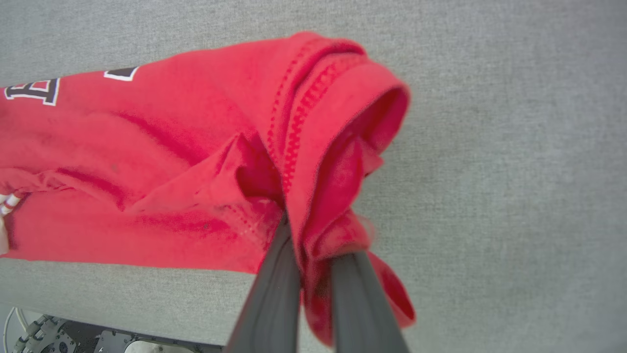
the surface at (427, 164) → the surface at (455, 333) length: 4 inches
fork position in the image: No fork in this image
